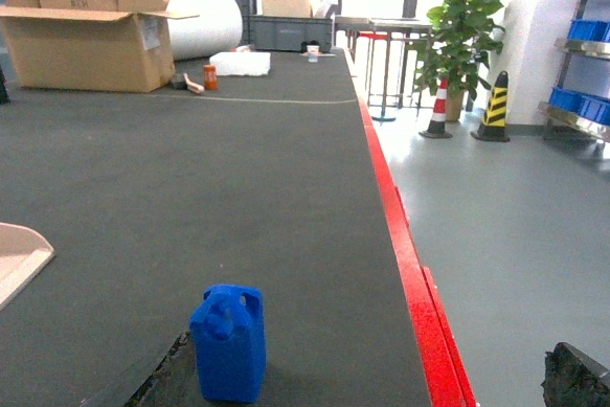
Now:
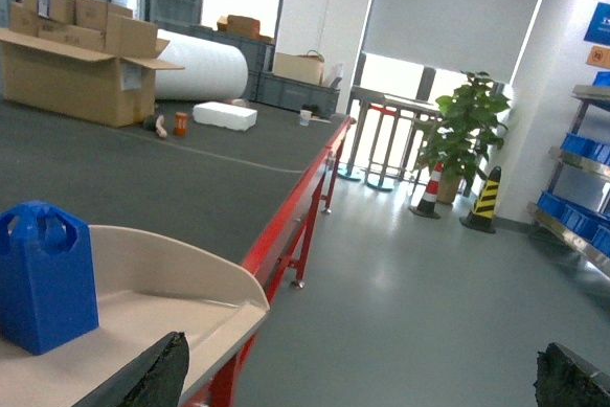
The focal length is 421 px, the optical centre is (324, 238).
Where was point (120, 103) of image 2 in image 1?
[147, 64]
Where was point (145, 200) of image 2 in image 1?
[237, 149]
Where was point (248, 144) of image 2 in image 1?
[282, 86]
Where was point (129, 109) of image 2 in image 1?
[154, 70]
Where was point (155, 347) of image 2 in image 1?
on the gripper
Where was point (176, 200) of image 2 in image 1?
[264, 144]
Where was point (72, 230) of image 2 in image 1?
moved
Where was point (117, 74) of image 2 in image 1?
[138, 33]
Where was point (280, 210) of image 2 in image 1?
[366, 136]
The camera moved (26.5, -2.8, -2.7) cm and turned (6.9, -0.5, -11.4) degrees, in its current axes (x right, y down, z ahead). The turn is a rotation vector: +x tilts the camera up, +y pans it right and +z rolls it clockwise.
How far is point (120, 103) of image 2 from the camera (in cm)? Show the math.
In image 1: (147, 64)
Lens distortion: small
With the camera's turn undone = (147, 64) rotated by (-6.9, 0.5, 11.4) degrees = (190, 92)
Disparity in x = 190 - 120 = 70 px
Pixels from centre = 190 - 324 = -134 px
Depth = (focal length · move right - pixels from centre · move ahead) / disparity = (421 · 26.5 - (-134) · (-2.7)) / 70 = (11156.5 - 361.8) / 70 = 10794.7 / 70 = 154.2 cm
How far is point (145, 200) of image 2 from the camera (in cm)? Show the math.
In image 1: (237, 149)
Lens distortion: small
With the camera's turn undone = (237, 149) rotated by (-6.9, 0.5, 11.4) degrees = (256, 186)
Disparity in x = 256 - 145 = 111 px
Pixels from centre = 256 - 324 = -68 px
Depth = (focal length · move right - pixels from centre · move ahead) / disparity = (421 · 26.5 - (-68) · (-2.7)) / 111 = (11156.5 - 183.6) / 111 = 10972.9 / 111 = 98.9 cm
